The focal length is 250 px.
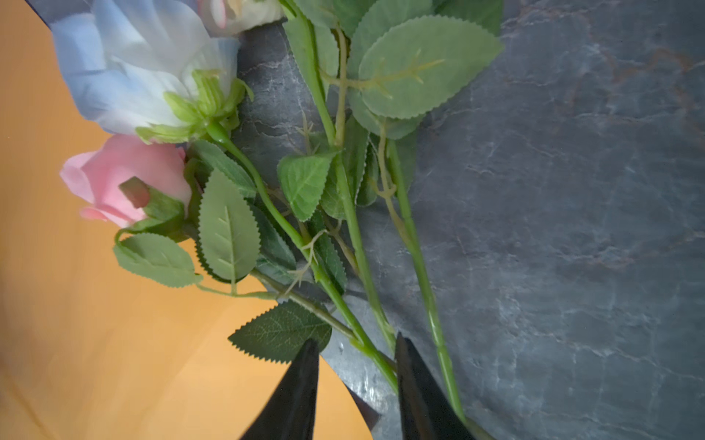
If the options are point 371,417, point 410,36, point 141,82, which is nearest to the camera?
point 410,36

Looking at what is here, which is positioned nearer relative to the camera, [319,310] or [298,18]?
[298,18]

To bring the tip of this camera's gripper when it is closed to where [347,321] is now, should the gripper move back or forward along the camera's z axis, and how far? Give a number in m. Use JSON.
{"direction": "forward", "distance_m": 0.032}

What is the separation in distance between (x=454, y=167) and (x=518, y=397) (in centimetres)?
11.3

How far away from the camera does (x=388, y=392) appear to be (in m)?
0.142

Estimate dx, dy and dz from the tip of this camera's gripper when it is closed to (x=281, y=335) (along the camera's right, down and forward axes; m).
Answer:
(-0.039, 0.012, 0.039)

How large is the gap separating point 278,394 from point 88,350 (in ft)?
0.819

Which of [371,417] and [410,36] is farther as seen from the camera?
[371,417]

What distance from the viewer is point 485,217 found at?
12.4 cm

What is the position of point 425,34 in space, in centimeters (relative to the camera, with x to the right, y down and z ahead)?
(2.7, -6.3, 9.4)

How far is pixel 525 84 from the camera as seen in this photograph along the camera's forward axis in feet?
0.384

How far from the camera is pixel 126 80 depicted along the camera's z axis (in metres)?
0.118

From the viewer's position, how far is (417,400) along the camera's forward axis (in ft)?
0.214

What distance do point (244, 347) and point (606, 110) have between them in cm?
20.3

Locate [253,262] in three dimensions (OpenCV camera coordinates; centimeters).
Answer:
(-5.1, 2.4, 12.4)

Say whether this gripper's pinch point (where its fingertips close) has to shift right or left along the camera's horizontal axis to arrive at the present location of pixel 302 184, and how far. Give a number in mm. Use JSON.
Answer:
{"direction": "left", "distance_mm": 24}

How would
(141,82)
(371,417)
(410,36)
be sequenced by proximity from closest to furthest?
1. (410,36)
2. (141,82)
3. (371,417)

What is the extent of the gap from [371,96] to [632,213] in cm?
12.4

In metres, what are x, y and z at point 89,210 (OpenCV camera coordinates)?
(-0.140, -0.001, 0.130)

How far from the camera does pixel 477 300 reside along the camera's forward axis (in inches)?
5.00

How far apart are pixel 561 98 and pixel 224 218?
164mm

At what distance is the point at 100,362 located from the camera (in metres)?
0.200

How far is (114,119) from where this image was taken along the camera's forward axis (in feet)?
0.416

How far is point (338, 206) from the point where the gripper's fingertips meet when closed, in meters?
0.060

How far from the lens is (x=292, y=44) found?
4.60 inches

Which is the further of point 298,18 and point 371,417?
point 371,417

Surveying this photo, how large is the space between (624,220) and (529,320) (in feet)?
0.193
